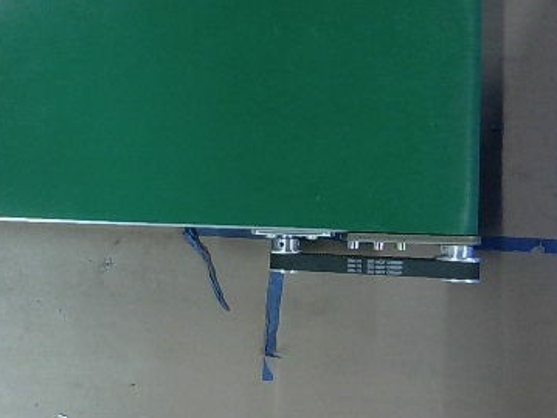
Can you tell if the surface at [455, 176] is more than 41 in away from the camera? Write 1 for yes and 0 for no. 0
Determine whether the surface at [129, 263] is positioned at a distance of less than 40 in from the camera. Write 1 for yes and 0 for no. 1
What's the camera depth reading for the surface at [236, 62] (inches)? 16.8 in
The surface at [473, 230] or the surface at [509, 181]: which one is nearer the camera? the surface at [473, 230]
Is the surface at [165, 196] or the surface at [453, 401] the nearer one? the surface at [165, 196]
